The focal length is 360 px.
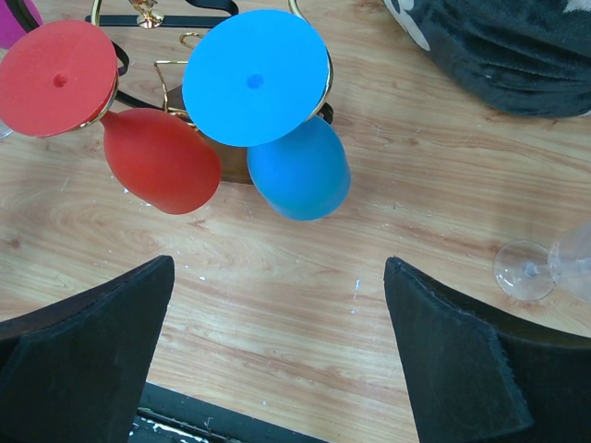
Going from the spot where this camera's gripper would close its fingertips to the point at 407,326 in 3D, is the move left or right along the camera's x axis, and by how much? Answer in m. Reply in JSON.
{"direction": "right", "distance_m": 0.045}

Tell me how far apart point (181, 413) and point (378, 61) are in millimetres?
518

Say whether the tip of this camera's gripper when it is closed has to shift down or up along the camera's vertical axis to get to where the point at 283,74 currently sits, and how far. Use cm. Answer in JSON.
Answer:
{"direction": "up", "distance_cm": 9.1}

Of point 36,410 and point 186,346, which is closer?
point 36,410

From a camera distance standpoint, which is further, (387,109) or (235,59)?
(387,109)

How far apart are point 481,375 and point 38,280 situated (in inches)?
21.87

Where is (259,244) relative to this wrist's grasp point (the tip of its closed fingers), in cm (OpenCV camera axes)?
(-3.5, 1.2, 30.2)

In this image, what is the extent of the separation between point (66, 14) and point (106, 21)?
37.0 cm

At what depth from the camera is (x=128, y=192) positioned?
0.486 meters

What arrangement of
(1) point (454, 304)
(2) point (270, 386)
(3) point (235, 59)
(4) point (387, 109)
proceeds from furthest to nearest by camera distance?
1. (4) point (387, 109)
2. (2) point (270, 386)
3. (3) point (235, 59)
4. (1) point (454, 304)

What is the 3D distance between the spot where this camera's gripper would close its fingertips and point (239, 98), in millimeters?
87

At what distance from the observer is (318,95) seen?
16.9 cm

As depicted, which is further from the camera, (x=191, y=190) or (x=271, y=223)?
(x=271, y=223)

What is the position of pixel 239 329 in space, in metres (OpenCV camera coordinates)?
(-0.064, 0.133, 0.433)

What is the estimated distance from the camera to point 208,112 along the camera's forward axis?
17.8 cm

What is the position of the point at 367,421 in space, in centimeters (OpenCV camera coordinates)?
(8.3, 22.6, 39.8)

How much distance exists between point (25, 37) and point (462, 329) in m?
0.267

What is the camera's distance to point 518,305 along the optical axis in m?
0.402

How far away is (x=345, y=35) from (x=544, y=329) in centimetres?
49.8

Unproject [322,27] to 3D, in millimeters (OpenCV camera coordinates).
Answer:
(42, -268, 499)

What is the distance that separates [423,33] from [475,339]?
0.390 m

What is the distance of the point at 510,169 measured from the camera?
1.416 feet

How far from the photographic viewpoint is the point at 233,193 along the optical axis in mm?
468

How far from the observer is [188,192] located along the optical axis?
12.60 inches

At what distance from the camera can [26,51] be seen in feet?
0.678

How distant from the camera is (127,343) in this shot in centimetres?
10.8

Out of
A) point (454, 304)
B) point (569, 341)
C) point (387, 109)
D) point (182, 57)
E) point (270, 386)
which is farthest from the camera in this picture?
point (182, 57)
